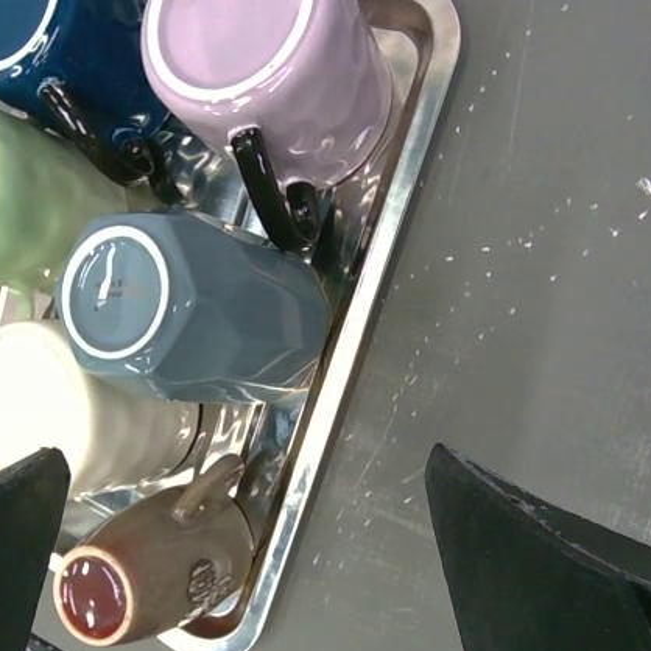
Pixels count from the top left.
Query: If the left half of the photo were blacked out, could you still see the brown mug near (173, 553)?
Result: No
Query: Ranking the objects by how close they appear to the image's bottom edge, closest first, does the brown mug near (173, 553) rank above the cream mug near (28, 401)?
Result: Yes
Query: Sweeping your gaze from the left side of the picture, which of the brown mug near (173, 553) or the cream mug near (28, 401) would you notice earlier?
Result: The cream mug
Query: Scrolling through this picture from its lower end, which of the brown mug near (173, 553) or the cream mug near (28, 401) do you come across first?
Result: The brown mug
